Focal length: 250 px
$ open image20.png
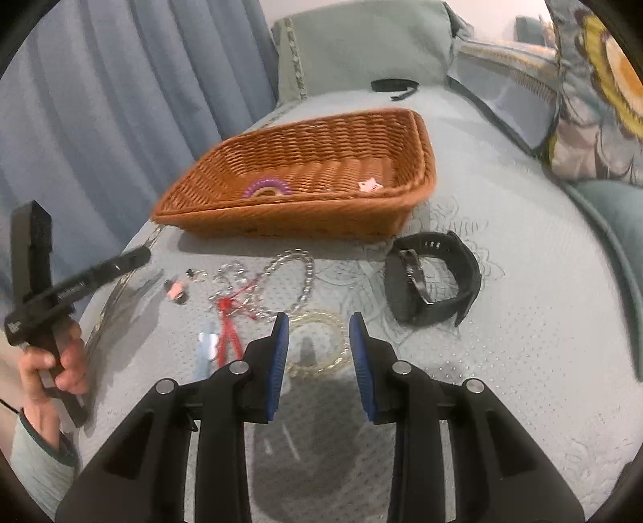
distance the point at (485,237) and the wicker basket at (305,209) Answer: About 16 centimeters.
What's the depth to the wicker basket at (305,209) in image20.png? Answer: 16 centimeters.
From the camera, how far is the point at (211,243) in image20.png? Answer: Roughly 27 centimeters.
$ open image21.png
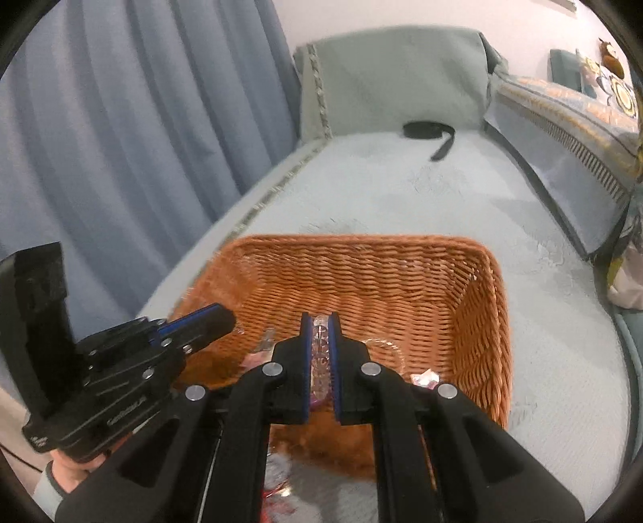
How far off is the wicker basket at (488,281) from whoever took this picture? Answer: Depth: 16 centimeters.
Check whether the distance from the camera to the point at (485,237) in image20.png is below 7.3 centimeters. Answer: No.
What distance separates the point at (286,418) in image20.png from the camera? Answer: 13 centimeters.
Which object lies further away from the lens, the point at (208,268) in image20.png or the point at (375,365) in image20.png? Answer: The point at (208,268) in image20.png, by depth.
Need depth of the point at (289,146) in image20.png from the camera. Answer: 31 centimeters.
